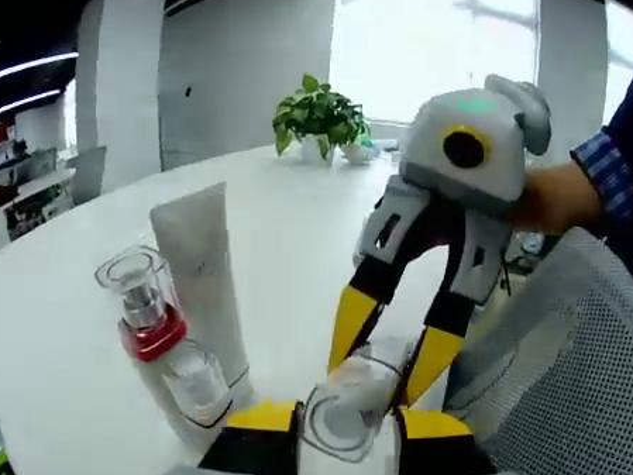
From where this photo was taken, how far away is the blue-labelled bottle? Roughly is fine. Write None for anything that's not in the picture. None
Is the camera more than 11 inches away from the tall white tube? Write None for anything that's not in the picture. nope
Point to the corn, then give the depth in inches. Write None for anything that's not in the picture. None
